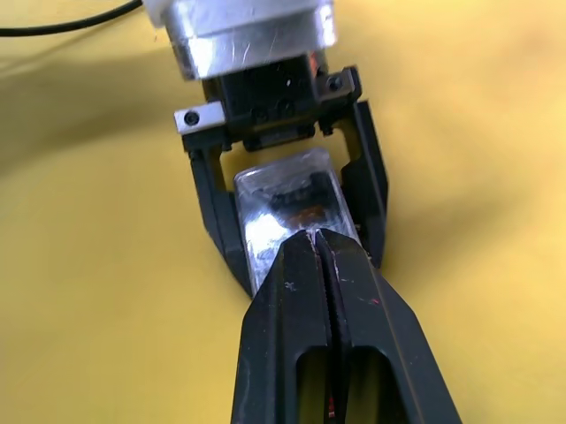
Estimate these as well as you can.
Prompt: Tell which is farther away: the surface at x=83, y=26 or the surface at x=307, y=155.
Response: surface at x=83, y=26

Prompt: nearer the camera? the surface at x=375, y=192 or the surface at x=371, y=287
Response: surface at x=371, y=287

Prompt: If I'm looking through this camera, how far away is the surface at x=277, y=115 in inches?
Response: 5.3

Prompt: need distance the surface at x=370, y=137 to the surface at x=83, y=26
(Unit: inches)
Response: 9.0

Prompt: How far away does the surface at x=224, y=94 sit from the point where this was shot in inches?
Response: 5.2

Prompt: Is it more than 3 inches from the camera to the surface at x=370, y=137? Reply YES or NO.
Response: YES

